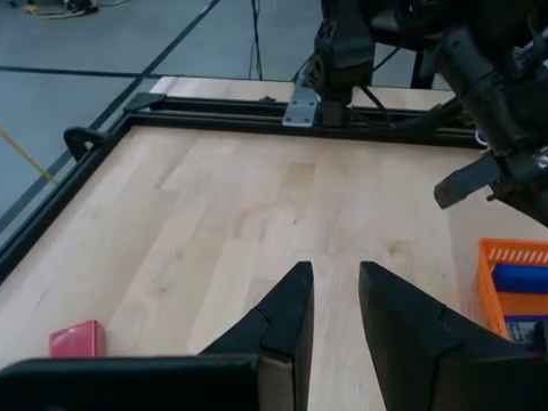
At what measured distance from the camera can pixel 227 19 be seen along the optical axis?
11.172 ft

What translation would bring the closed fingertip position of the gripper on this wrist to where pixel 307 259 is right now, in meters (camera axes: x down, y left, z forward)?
(0.046, -0.024, 0.339)

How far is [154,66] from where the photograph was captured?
2.817 m

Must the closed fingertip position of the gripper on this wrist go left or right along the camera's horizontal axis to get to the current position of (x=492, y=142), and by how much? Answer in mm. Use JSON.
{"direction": "right", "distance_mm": 157}

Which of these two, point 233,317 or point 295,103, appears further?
point 295,103

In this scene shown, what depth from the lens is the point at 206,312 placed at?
1.350ft

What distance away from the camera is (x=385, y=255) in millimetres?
441

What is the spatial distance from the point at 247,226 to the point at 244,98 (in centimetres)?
30.9

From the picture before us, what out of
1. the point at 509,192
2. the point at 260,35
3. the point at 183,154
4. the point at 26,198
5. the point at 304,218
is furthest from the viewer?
the point at 260,35

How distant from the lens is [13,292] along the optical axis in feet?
1.489

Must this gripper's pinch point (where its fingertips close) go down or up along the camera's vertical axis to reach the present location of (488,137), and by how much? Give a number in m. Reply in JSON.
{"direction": "up", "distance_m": 0.075}

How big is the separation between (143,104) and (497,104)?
598mm

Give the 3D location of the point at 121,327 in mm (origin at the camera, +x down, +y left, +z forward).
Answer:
(132, 164, 409)

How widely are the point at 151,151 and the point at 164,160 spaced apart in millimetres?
39

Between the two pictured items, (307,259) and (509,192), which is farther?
(307,259)

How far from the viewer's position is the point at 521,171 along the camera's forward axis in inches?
10.45

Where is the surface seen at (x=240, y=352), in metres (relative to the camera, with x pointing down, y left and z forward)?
(0.023, 0.005, 0.059)

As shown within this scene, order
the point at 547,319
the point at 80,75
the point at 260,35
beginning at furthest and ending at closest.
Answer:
the point at 260,35
the point at 80,75
the point at 547,319

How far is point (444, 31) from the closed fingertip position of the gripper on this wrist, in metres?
0.286

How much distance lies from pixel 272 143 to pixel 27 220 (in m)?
0.364

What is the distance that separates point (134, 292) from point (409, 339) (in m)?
0.424

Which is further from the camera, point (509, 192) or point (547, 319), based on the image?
point (547, 319)

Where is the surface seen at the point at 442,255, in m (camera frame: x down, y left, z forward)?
(0.060, -0.204, 0.432)

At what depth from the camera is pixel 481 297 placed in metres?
0.382

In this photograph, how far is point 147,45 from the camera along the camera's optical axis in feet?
10.251

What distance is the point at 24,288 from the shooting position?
45.8 cm

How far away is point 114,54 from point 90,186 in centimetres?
292.0
